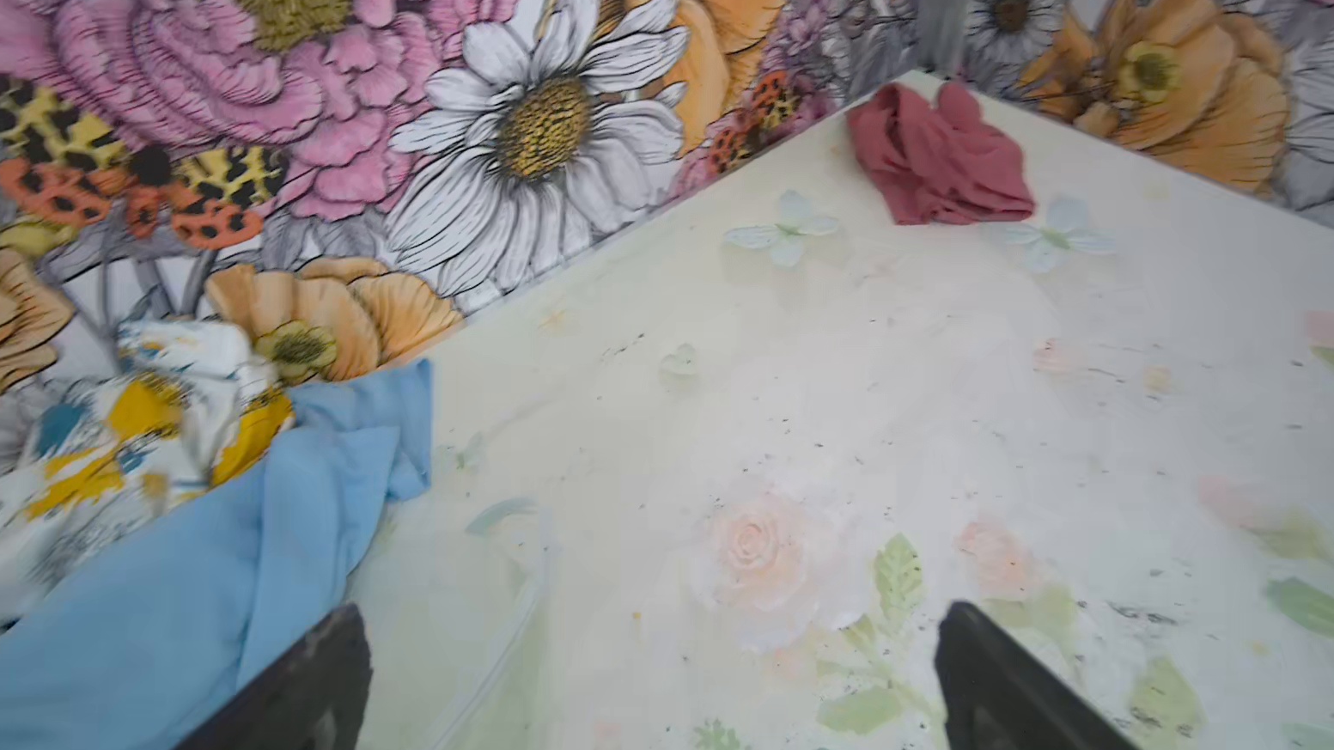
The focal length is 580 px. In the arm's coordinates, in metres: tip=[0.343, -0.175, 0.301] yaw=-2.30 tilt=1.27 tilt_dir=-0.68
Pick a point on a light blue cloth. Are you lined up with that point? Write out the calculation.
Light blue cloth: at (49, 719)
Where the gripper would land if it went straight down: below the image
Error right in the image ≈ -0.346 m
Error up in the image ≈ 0.049 m
Image right, in the arm's axes = (cos(yaw), sin(yaw)) = (cos(-2.30), sin(-2.30)) = (-0.666, -0.746)
Image up, in the arm's axes = (-sin(yaw), cos(yaw)) = (0.746, -0.666)
Move = error right · image right + error up · image up = -0.346 · (-0.666, -0.746) + 0.049 · (0.746, -0.666) = (0.267, 0.225) m
Goal = tip + move = (0.343, -0.175) + (0.267, 0.225) = (0.610, 0.050) m
Length of the move = √(0.267² + 0.225²) = 0.349 m
Lined up (within 0.02 m)? 0.349 ≥ 0.02, so no
